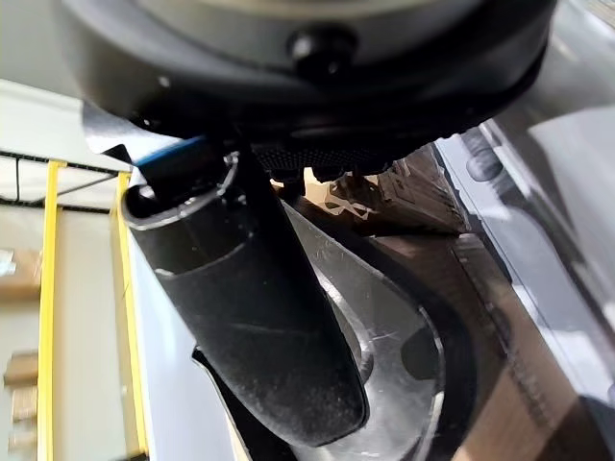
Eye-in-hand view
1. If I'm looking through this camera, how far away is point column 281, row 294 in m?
Point column 281, row 294 appears at a camera distance of 0.07 m.
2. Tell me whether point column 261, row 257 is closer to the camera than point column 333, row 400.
yes
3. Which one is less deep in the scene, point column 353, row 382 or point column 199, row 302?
Depth-wise, of point column 353, row 382 and point column 199, row 302, the nearer is point column 199, row 302.
